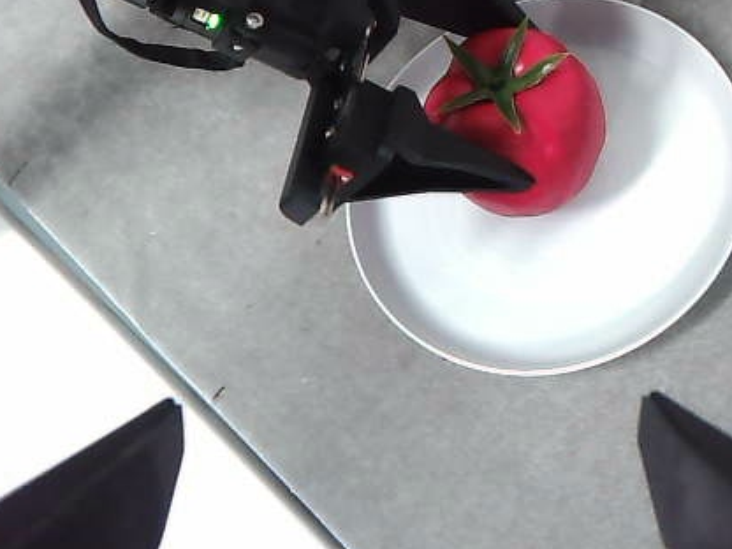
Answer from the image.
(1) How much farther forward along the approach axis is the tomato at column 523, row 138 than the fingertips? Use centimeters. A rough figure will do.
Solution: Estimated 21 cm.
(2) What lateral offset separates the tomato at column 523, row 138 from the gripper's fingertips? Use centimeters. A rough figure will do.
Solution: Close to 4 cm to the right.
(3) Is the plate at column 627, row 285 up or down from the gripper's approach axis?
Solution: You'd move down.
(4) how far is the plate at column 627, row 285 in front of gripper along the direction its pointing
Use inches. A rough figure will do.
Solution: Roughly 8 in.
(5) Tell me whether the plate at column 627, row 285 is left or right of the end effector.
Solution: Right.
